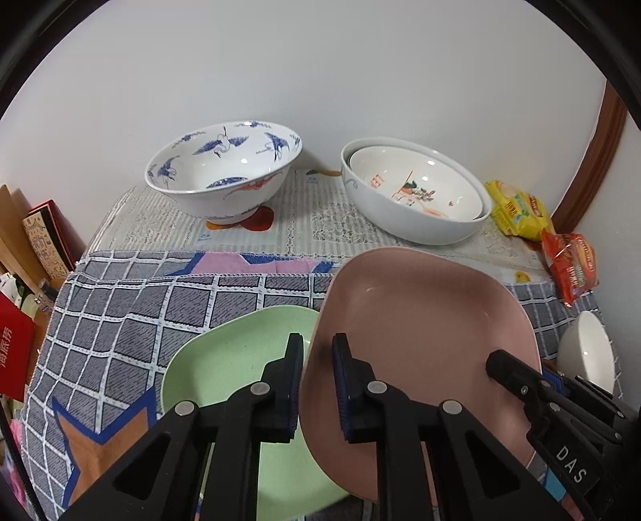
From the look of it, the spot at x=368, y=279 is 6.0 inches from the camera.
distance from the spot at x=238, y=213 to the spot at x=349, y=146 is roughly 6.5 inches
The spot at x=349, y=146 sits 11.1 inches from the camera.
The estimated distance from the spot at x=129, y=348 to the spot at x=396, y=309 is 8.4 inches.
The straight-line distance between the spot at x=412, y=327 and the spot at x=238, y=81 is 14.0 inches.
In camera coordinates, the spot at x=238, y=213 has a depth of 9.3 inches.
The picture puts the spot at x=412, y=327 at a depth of 5.7 inches.
